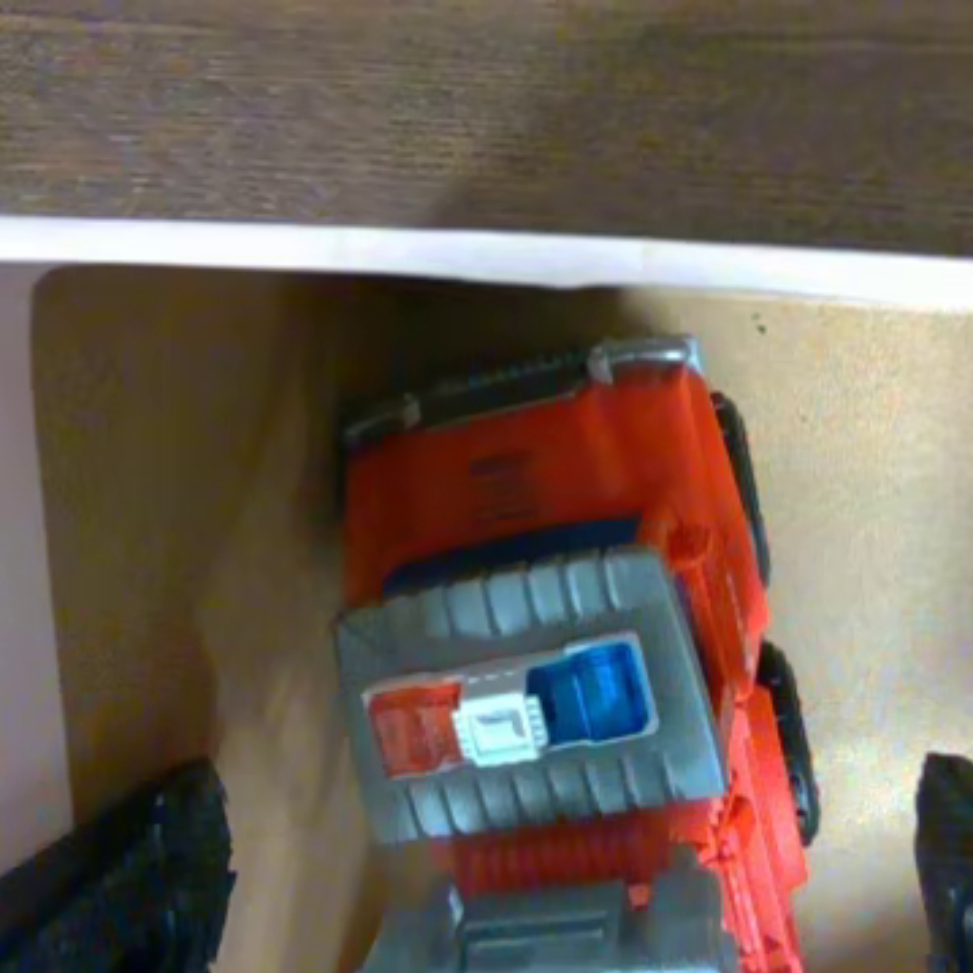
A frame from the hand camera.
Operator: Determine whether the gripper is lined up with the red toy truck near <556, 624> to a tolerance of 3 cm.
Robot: Yep
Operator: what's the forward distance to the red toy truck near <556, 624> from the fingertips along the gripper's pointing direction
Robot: 0.008 m
